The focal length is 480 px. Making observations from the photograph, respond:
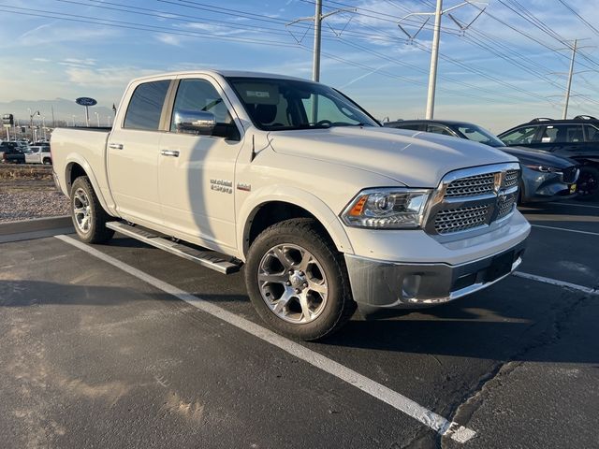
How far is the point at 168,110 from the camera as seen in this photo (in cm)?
470

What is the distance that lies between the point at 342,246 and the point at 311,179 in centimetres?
52

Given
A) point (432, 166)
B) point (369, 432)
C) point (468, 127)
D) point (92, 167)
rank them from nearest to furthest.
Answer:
point (369, 432)
point (432, 166)
point (92, 167)
point (468, 127)

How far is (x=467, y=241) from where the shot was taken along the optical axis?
320cm

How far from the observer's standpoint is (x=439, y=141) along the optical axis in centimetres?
362

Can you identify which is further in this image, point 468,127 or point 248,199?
point 468,127

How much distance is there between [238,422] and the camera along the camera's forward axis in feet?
8.52

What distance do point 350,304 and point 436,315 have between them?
1222 millimetres

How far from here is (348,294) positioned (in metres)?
3.16

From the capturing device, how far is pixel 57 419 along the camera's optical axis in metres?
2.60

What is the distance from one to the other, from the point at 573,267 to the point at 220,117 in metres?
4.43

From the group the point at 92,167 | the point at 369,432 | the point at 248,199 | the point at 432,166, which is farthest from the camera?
the point at 92,167

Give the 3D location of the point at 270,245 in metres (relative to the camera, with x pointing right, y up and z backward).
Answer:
(-0.22, -0.15, -3.50)

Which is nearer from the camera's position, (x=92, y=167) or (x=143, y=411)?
(x=143, y=411)

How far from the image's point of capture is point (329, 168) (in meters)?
3.20

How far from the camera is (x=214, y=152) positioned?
13.0ft

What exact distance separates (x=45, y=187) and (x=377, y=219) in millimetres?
12625

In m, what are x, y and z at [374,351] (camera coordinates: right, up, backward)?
(0.54, -0.91, -3.43)

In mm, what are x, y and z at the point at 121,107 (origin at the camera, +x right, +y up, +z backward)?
(-2019, 1330, -5410)

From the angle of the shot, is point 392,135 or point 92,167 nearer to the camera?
point 392,135

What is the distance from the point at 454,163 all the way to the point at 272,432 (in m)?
2.00

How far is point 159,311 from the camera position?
13.4 feet

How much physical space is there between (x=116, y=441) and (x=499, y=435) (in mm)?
1987
